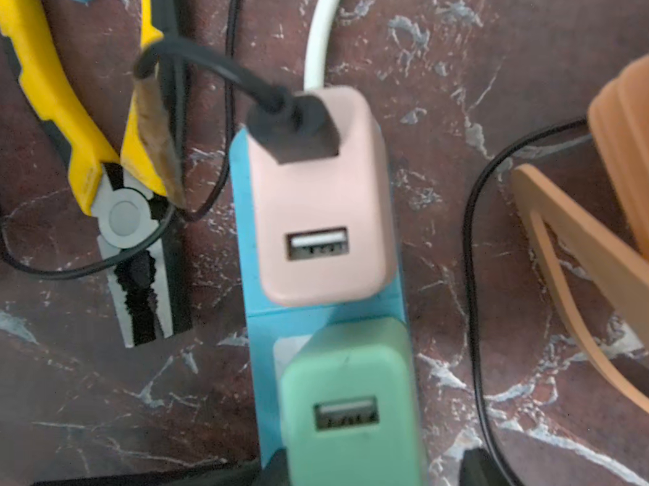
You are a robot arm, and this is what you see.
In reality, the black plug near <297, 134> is fifteen millimetres wide.
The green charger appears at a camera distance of eighty-four millimetres.
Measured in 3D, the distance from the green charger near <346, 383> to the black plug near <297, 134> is forty-six millimetres.
